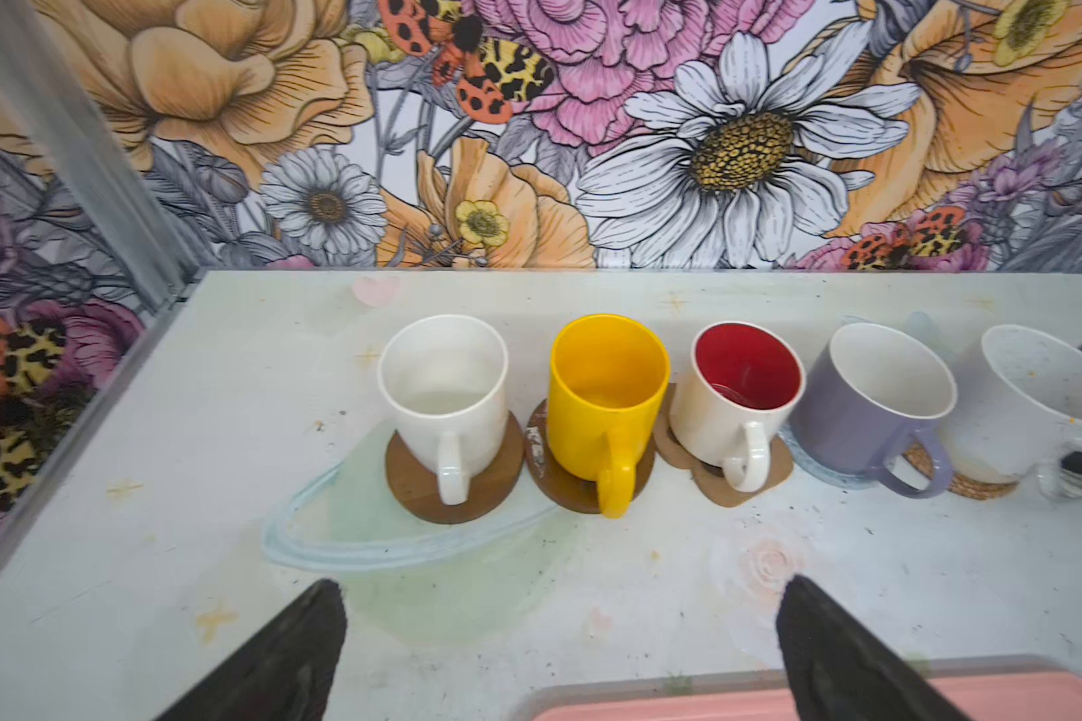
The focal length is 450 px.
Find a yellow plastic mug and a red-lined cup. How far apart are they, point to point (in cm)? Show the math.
Yellow plastic mug: at (608, 365), depth ≈ 35.5 cm
Red-lined cup: at (736, 414), depth ≈ 31.4 cm
Difference across the image ≈ 9.2 cm
Depth difference = 35.5 - 31.4 = 4.1 cm
Total distance = √(difference across the image² + depth difference²) = √(9.2² + 4.1²) = 10.1 cm
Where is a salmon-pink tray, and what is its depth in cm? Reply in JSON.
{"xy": [1047, 714], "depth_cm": 27.6}
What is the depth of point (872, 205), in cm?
52.7
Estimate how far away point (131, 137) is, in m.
0.43
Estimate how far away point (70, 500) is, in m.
0.33
